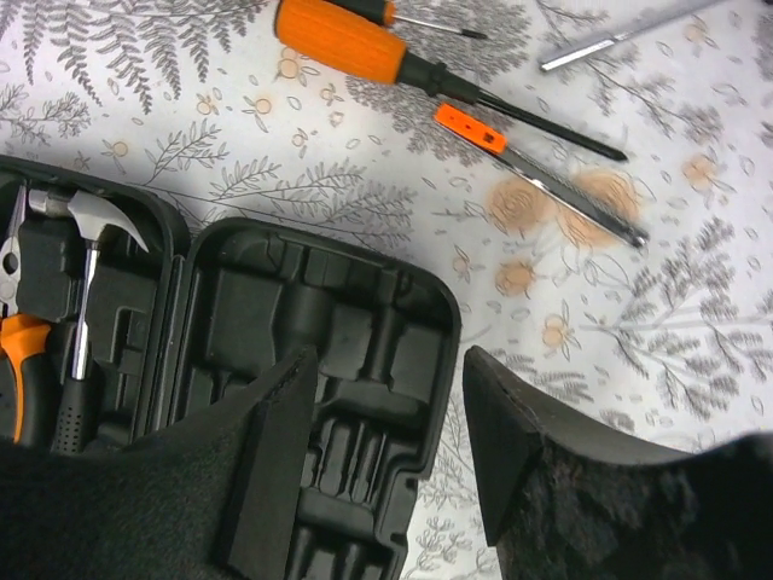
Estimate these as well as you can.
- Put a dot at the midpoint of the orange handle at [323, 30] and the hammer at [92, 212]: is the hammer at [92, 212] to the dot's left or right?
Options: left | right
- left
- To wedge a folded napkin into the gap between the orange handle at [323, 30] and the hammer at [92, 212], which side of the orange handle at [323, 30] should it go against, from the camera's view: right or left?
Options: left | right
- left
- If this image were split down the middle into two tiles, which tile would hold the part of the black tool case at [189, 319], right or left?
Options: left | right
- left
